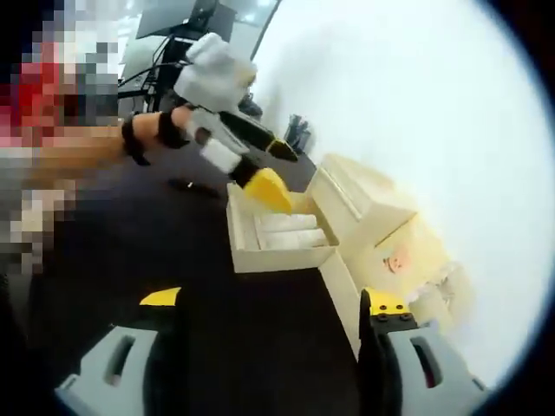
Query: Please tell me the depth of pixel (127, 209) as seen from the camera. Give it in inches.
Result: 8.9 in
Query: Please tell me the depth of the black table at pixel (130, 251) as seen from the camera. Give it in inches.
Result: 7.2 in
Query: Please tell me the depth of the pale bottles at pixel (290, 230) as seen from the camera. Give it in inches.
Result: 12.4 in
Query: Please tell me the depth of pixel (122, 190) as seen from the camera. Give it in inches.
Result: 9.8 in
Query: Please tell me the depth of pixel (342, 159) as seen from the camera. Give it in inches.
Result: 12.0 in
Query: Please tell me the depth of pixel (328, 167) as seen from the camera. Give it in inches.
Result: 11.4 in
